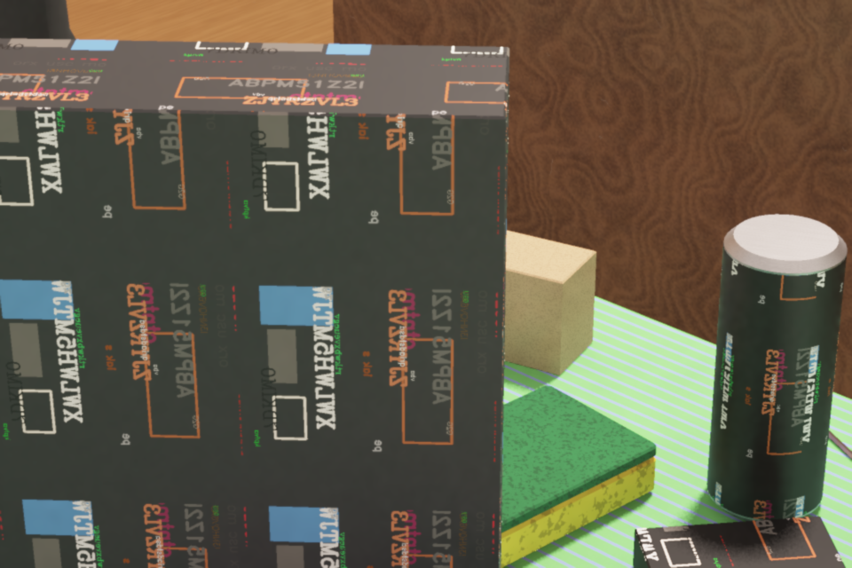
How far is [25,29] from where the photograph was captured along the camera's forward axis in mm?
834

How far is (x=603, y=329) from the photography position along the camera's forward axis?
1124 millimetres

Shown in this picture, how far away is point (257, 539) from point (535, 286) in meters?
0.36

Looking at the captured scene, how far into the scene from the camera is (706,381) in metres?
1.08

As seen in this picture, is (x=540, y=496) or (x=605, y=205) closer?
(x=540, y=496)

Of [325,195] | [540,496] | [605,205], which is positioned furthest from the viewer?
[605,205]

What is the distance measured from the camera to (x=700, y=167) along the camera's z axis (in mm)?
1328

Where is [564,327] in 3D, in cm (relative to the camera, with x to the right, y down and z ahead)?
(7.0, 2.2, 107.1)

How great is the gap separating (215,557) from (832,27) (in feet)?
2.05

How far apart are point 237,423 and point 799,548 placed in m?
0.30

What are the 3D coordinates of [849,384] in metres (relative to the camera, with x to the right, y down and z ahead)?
(0.261, 0.062, 1.307)

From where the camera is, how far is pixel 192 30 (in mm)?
3469

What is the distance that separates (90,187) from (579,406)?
0.38m

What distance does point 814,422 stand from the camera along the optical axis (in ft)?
3.08

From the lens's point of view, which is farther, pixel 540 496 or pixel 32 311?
pixel 540 496

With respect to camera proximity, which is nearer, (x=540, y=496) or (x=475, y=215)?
(x=475, y=215)

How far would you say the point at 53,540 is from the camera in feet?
2.42

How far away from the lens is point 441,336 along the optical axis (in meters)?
0.69

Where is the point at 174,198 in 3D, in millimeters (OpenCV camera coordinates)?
(-80, -27, 675)

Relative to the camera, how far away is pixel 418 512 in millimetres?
725

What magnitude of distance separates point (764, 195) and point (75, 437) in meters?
0.68

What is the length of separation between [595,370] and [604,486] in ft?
0.45

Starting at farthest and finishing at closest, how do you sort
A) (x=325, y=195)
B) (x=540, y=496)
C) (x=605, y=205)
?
(x=605, y=205), (x=540, y=496), (x=325, y=195)
